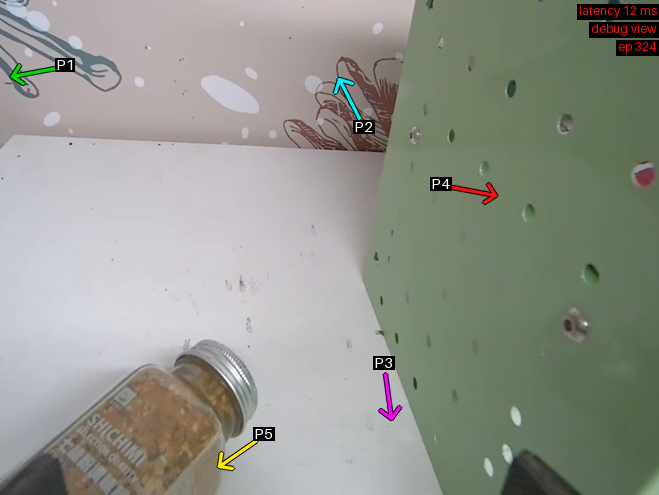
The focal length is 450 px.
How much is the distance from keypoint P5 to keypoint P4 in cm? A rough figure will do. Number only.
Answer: 15
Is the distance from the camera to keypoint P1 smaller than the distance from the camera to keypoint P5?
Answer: No.
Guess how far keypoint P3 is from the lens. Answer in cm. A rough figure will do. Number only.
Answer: 25
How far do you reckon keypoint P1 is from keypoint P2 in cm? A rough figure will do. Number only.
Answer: 34
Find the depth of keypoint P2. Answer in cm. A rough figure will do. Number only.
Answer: 49
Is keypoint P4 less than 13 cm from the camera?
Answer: No.
